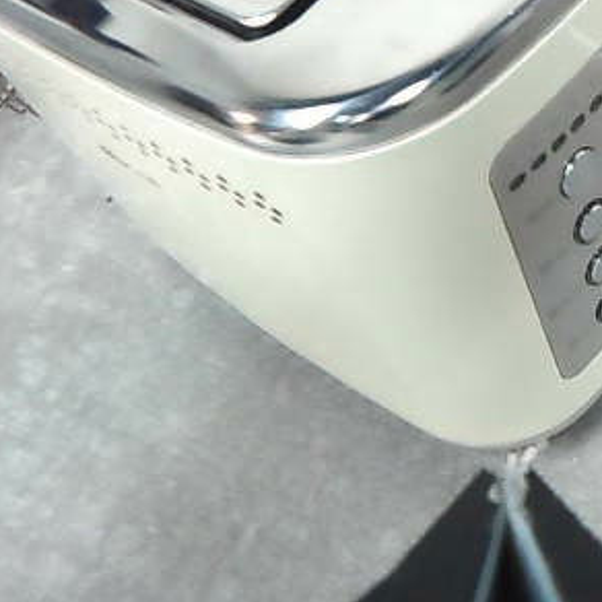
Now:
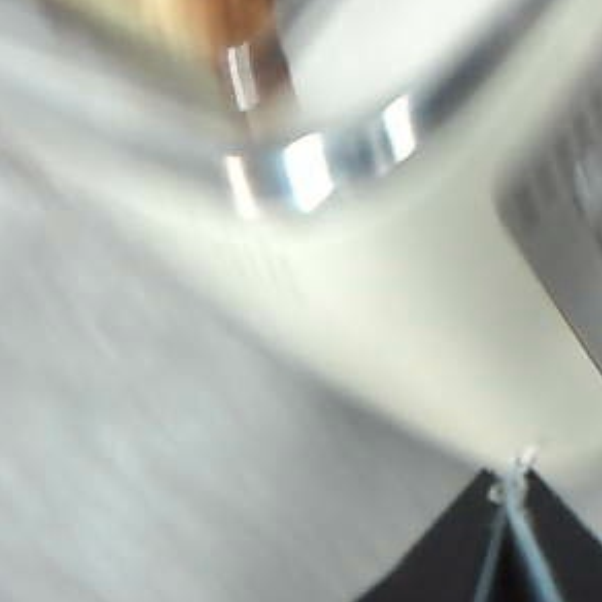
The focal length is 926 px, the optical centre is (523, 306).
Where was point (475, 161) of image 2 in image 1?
[479, 136]
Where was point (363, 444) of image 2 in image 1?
[304, 403]
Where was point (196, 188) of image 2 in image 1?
[207, 123]
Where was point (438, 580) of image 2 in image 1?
on the gripper
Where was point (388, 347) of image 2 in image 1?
[362, 303]
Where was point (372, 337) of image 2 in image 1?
[348, 291]
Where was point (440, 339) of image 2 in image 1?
[415, 301]
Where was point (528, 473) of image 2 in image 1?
on the gripper
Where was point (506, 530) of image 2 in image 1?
on the gripper
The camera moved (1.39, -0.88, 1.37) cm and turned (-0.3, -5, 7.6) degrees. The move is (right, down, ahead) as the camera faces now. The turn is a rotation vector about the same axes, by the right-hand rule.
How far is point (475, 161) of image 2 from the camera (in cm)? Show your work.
Same point in image 1: (479, 136)
Lens distortion: small
With the camera's turn undone = (479, 136) rotated by (0.3, 5, -7.6) degrees = (537, 133)
Parallax in x = 537 - 475 = 62 px
Pixels from centre = 537 - 523 = 14 px
Depth = (focal length * move right - pixels from centre * move ahead) / parallax = (926 * 1.39 - 14 * 1.37) / 62 = (1287.14 - 19.18) / 62 = 1267.96 / 62 = 20.5 cm
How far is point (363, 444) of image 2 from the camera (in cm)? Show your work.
Same point in image 1: (304, 403)
Lens distortion: small
With the camera's turn undone = (304, 403) rotated by (0.3, 5, -7.6) degrees = (402, 419)
Parallax in x = 402 - 363 = 39 px
Pixels from centre = 402 - 523 = -121 px
Depth = (focal length * move right - pixels from centre * move ahead) / parallax = (926 * 1.39 - (-121) * 1.37) / 39 = (1287.14 - (-165.77)) / 39 = 1452.91 / 39 = 37.3 cm
